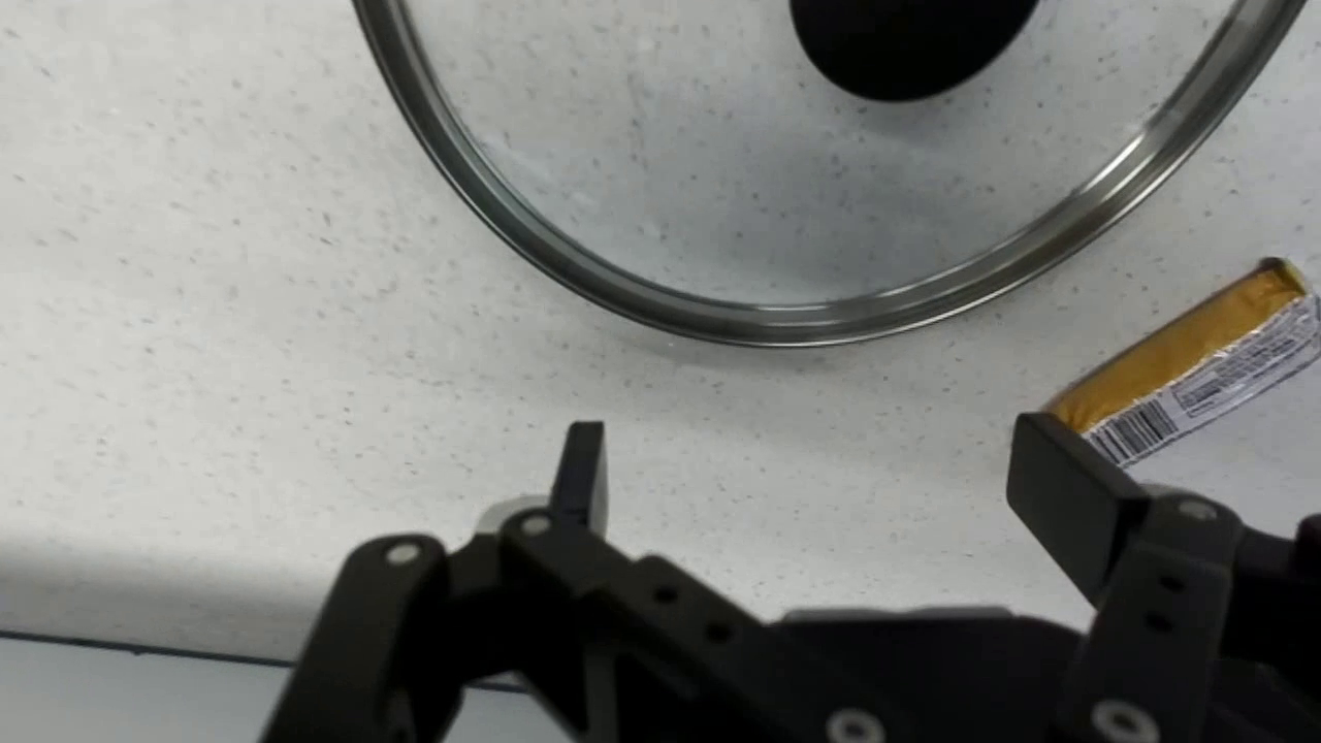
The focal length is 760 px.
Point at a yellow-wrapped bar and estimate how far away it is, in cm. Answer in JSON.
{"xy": [1202, 362], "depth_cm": 30.2}
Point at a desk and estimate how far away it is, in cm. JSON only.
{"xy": [259, 362], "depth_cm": 30.0}
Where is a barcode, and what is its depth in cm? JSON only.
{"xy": [1135, 428], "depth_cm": 31.3}
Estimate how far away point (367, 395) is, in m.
0.313
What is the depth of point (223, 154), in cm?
25.0
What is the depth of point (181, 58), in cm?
23.2
